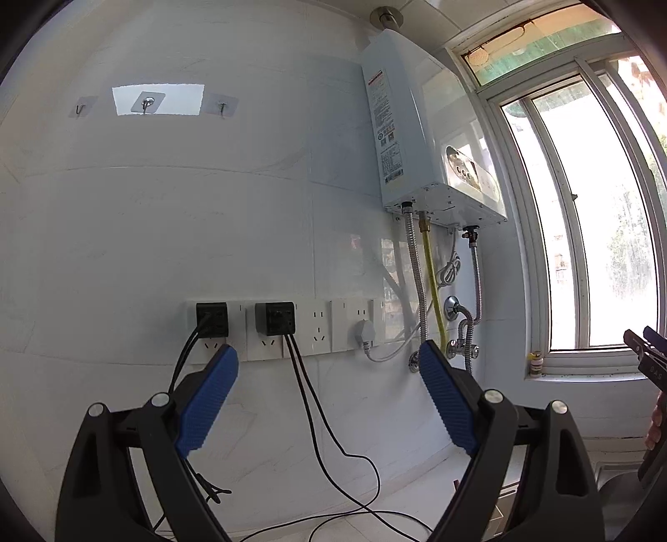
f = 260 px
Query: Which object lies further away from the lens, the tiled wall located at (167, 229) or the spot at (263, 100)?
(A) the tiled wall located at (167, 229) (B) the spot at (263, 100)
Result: B
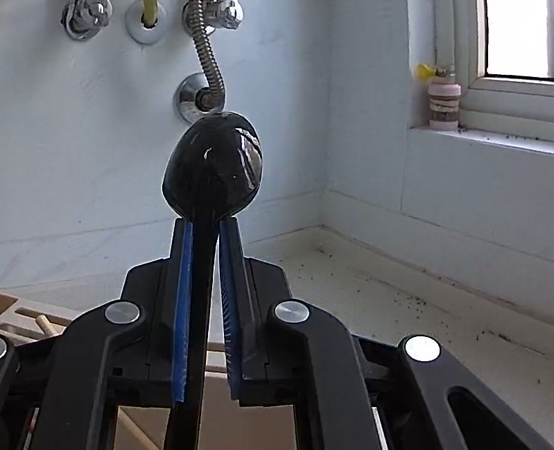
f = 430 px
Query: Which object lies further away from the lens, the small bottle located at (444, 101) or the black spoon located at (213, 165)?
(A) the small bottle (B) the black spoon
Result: A
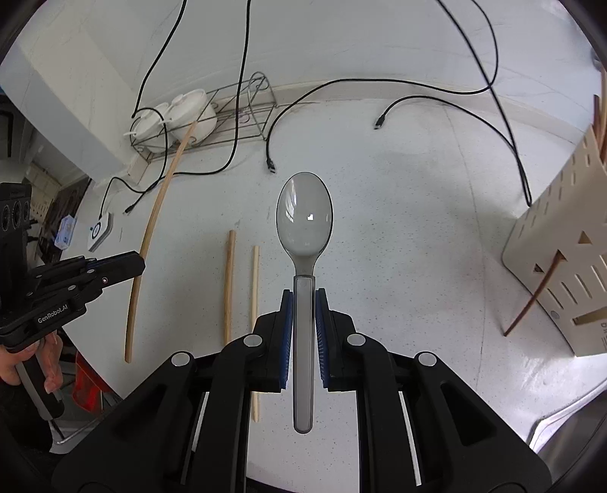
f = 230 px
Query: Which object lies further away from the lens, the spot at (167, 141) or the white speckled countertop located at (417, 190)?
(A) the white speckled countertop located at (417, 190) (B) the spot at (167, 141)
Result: B
